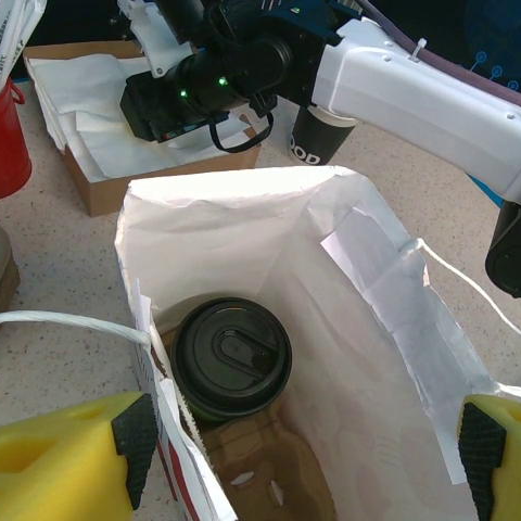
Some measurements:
my fingertips and the round black lid, less than 9cm apart? -> no
How far is the napkin tray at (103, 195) displaced sideways from the gripper fingers? -> left by 21.0cm
How far must the jaws travel forward to reach the level of the napkin tray? -> 34.8cm
